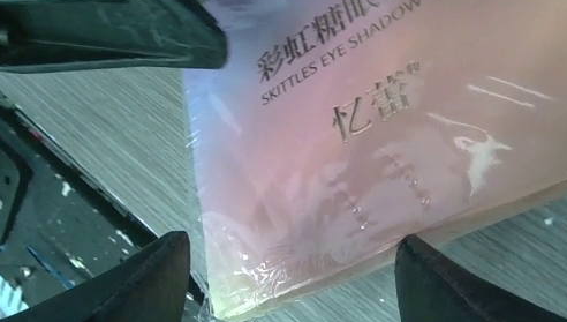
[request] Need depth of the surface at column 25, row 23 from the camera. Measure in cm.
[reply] 16.8 centimeters.
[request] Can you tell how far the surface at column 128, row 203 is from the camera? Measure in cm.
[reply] 29.8 centimeters.
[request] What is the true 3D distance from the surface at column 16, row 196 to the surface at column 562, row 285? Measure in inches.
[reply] 12.9 inches.
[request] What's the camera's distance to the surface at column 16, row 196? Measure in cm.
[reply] 34.2 centimeters.
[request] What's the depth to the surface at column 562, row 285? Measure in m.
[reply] 0.183 meters.
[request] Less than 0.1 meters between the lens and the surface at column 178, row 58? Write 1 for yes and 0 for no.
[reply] 0
